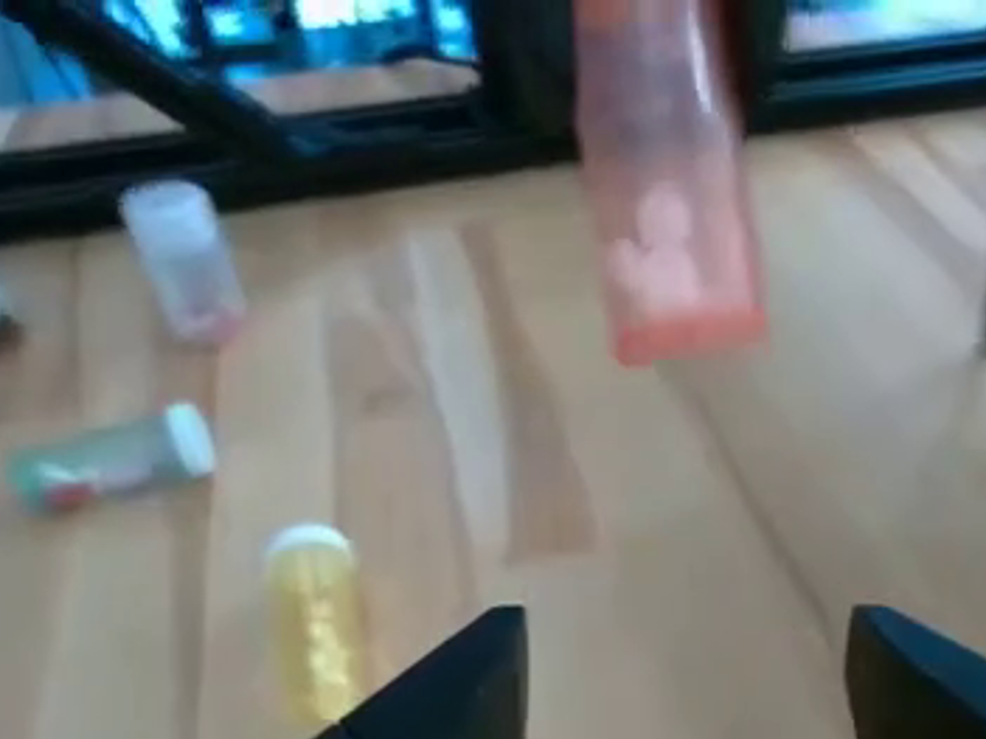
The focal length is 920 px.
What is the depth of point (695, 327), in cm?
12.0
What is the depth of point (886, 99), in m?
0.536
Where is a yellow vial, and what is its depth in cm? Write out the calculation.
Position in the image: (310, 611)
Edge pixels: (274, 627), (361, 618)
Apparent span = √((361 − 274)² + (627 − 618)²) = 87 px
Physical span ≈ 2.6 cm
Depth = focal length × physical span / apparent span = 920 × 2.6 / 87 = 27.5 cm
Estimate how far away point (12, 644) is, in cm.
28.3
